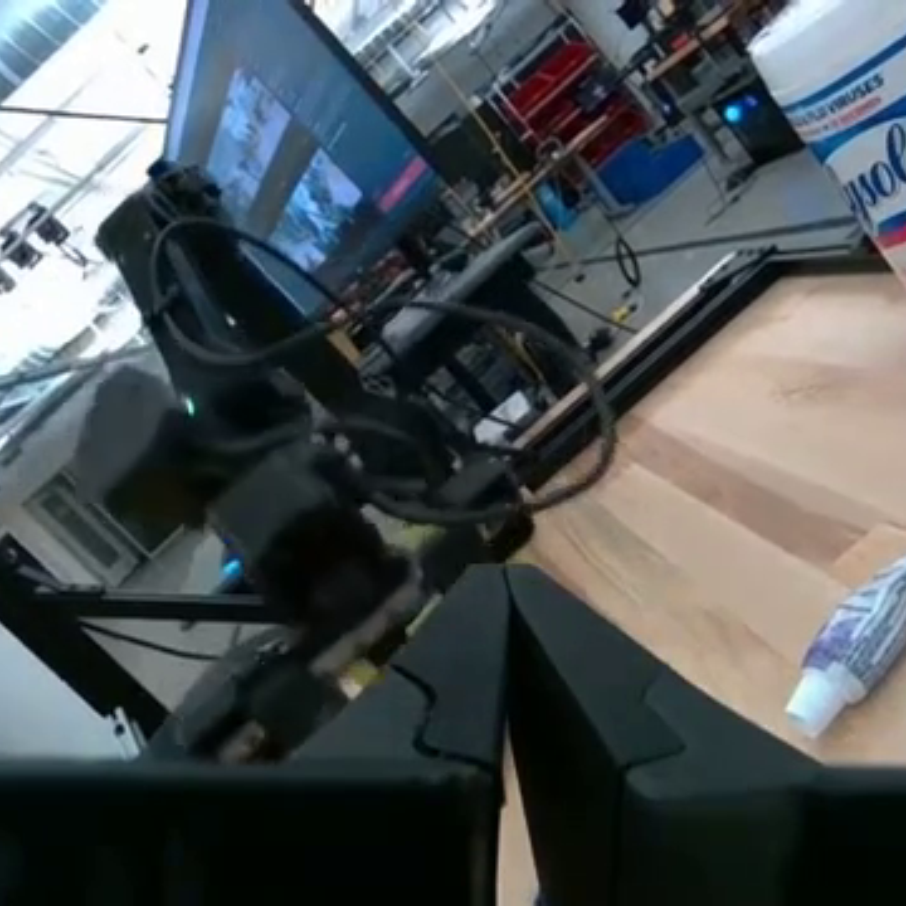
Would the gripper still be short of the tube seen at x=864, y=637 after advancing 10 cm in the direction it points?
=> yes
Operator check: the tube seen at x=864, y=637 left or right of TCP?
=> Right, judging by the image.
